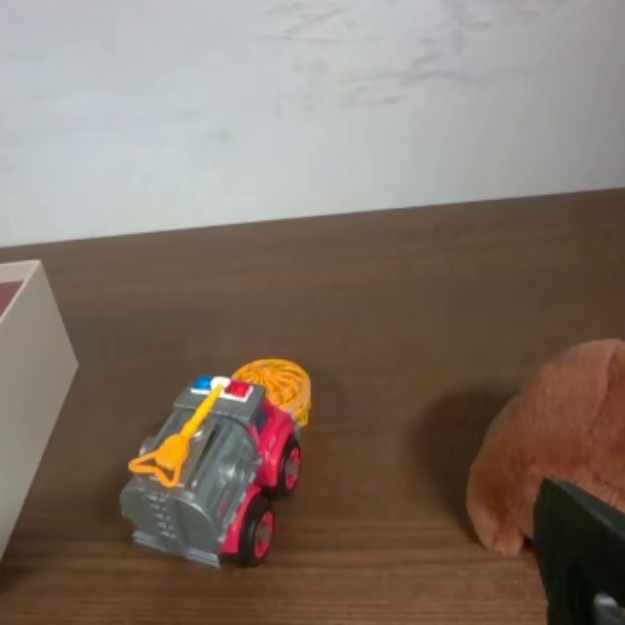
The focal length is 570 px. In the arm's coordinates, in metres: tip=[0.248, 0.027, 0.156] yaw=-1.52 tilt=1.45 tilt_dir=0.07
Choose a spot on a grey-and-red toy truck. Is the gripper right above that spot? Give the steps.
Grey-and-red toy truck: pixel (214, 469)
Going straight down, the gripper lands: below the image
Offset right in the image ~ -0.022 m
Offset up in the image ~ 0.110 m
Image right, in the arm's axes = (cos(yaw), sin(yaw)) = (cos(-1.52), sin(-1.52)) = (0.051, -0.999)
Image up, in the arm's axes = (-sin(yaw), cos(yaw)) = (0.999, 0.051)
Move = offset right * image right + offset up * image up = -0.022 * (0.051, -0.999) + 0.110 * (0.999, 0.051) = (0.109, 0.028) m
Target = tip + move = (0.248, 0.027) + (0.109, 0.028) = (0.357, 0.055) m
Length of the move = sqrt(0.109**2 + 0.028**2) = 0.113 m
Lined up (within 0.02 m)? 0.113 >= 0.02, so no
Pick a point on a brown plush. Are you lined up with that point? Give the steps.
Brown plush: pixel (599, 453)
Going straight down, the gripper lands: below the image
Offset right in the image ~ 0.131 m
Offset up in the image ~ 0.095 m
Image right, in the arm's axes = (cos(yaw), sin(yaw)) = (cos(-1.52), sin(-1.52)) = (0.051, -0.999)
Image up, in the arm's axes = (-sin(yaw), cos(yaw)) = (0.999, 0.051)
Move = offset right * image right + offset up * image up = 0.131 * (0.051, -0.999) + 0.095 * (0.999, 0.051) = (0.102, -0.126) m
Target = tip + move = (0.248, 0.027) + (0.102, -0.126) = (0.350, -0.099) m
Length of the move = sqrt(0.102**2 + (-0.126)**2) = 0.162 m
Lined up (within 0.02 m)? 0.162 >= 0.02, so no
